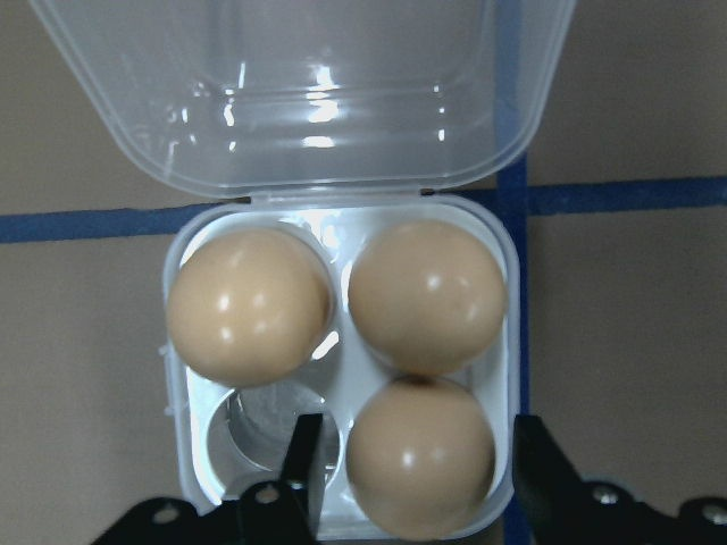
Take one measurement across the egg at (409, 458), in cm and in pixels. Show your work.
Physical size ≈ 4.0 cm
Edge pixels: (345, 455), (494, 463)
Apparent size = √((494 − 345)² + (463 − 455)²) = 149 px
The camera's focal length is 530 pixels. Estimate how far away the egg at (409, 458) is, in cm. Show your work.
Depth = focal length × physical size ÷ apparent size = 530 × 4.0 ÷ 149 = 14.2 cm
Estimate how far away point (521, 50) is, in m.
0.17
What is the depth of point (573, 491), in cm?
11.0
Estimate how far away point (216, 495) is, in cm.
16.2
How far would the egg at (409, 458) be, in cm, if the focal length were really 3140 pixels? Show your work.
Depth = focal length × physical size ÷ apparent size = 3140 × 4.0 ÷ 149 = 84.3 cm
